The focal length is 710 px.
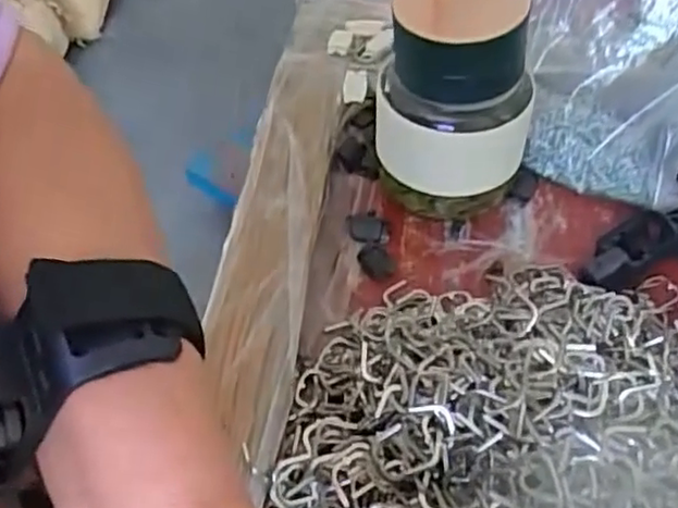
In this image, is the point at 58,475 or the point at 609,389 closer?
the point at 58,475

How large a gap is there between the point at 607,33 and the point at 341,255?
18.3cm

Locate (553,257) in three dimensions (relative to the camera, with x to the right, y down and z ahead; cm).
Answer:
(11.2, 0.2, 36.9)

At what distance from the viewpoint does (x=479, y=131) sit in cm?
33.4

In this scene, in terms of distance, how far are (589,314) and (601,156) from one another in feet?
0.411

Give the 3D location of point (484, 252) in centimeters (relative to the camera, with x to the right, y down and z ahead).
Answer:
(7.6, -0.1, 36.8)

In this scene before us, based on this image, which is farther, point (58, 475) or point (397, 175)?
point (397, 175)

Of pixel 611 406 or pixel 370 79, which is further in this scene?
pixel 370 79

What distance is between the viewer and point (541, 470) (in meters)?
0.243

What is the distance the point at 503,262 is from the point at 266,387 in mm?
141

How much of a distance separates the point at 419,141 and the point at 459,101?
2.6 centimetres

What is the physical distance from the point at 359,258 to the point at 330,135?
0.086 meters

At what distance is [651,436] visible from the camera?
0.246 metres

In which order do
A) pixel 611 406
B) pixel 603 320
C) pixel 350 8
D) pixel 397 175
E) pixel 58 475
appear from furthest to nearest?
pixel 350 8
pixel 397 175
pixel 603 320
pixel 611 406
pixel 58 475

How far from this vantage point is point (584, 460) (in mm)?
240

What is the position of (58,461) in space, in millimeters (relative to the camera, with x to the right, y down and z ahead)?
(-71, 53, 183)

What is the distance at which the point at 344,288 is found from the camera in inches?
13.91

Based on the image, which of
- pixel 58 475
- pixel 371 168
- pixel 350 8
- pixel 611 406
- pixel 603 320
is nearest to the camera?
pixel 58 475

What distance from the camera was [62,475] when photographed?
0.598 feet

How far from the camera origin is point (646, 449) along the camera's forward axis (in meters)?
0.243

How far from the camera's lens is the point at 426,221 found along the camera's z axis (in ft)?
1.258

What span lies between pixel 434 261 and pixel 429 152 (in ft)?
0.203

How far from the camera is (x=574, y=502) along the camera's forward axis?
232 mm
